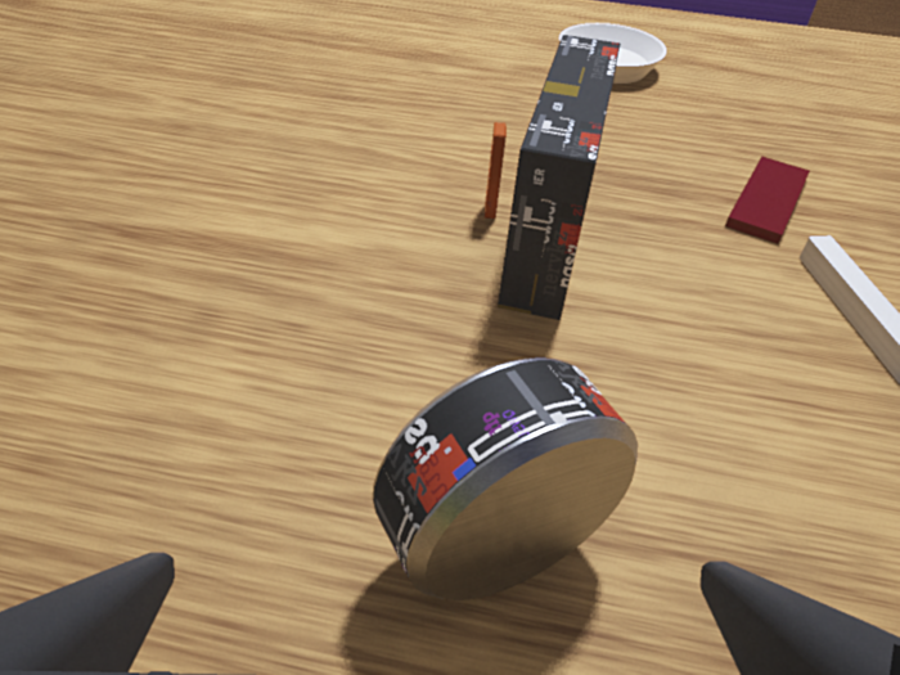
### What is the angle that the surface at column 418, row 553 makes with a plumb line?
9 degrees.

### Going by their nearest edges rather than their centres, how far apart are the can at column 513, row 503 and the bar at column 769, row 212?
22.4 centimetres.

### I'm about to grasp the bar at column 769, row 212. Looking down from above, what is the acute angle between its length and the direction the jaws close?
60 degrees.

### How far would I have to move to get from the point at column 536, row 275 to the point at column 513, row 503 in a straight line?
15.8 centimetres.

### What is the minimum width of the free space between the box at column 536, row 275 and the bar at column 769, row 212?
8.3 centimetres.

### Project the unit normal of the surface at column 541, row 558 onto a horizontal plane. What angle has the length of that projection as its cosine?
0 degrees.

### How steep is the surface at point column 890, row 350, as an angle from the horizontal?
90 degrees.

